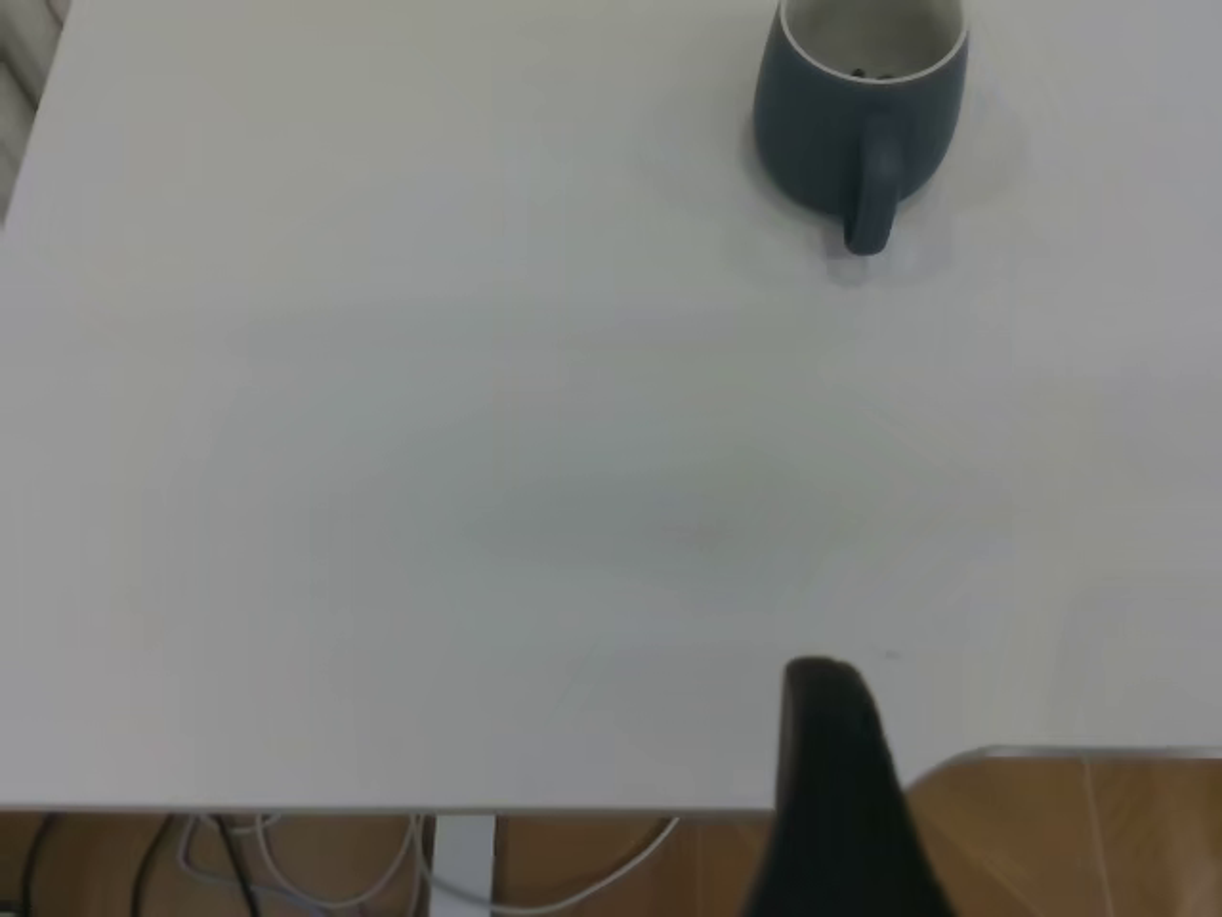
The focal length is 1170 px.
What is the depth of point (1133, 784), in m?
1.246
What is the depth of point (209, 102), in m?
0.604
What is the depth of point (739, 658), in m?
0.475
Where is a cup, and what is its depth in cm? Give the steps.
Location: (860, 90)
Edges: (754, 105), (950, 133)
Span in pixels = sqrt((950 - 754)^2 + (133 - 105)^2) = 198 px
Actual span ≈ 9.0 cm
Depth = focal length * actual span / span in pixels = 1170 * 9.0 / 198 = 53.2 cm
